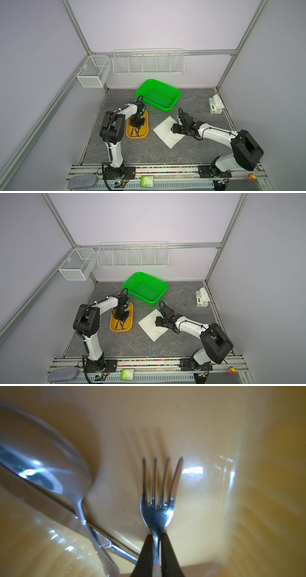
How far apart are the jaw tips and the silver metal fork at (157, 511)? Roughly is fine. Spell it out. thirty-nine millimetres
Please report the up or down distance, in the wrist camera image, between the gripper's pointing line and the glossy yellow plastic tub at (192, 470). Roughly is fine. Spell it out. up: sixty-six millimetres
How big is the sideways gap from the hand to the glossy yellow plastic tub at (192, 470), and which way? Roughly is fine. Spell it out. right: twenty-two millimetres
